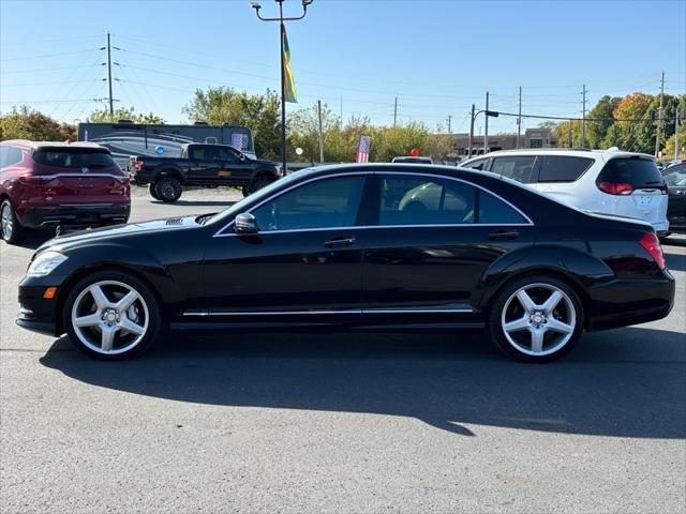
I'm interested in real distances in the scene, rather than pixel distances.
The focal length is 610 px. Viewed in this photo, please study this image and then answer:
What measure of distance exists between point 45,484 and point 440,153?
2815 inches

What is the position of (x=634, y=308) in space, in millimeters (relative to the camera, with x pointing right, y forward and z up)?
(2360, 4965, -422)

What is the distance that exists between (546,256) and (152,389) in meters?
3.11

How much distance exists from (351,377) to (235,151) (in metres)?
19.3

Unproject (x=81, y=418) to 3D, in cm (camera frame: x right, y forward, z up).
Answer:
(-161, 377, -99)

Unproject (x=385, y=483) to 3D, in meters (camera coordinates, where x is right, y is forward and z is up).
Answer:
(0.21, 3.06, -1.13)

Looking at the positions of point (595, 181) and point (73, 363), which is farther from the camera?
point (595, 181)

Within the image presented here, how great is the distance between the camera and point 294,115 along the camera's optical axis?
2256 inches

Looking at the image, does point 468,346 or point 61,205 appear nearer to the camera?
point 468,346

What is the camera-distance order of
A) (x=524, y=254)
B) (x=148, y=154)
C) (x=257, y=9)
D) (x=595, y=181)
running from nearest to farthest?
1. (x=524, y=254)
2. (x=595, y=181)
3. (x=257, y=9)
4. (x=148, y=154)

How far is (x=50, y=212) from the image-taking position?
33.1ft

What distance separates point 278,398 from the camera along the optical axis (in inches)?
163

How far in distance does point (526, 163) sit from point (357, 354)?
6.46 meters

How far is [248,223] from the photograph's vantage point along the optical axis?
4.63 meters

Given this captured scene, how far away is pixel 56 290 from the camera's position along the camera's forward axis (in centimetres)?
470

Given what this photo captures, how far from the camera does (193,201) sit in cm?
2225

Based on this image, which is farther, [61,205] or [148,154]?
[148,154]

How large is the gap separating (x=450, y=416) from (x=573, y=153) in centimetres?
726

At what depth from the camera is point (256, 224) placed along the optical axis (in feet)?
15.6

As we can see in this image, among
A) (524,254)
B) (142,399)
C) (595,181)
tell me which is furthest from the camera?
(595,181)

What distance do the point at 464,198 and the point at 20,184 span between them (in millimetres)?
8180

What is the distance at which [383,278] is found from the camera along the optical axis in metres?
4.78

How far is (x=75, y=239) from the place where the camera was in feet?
16.2
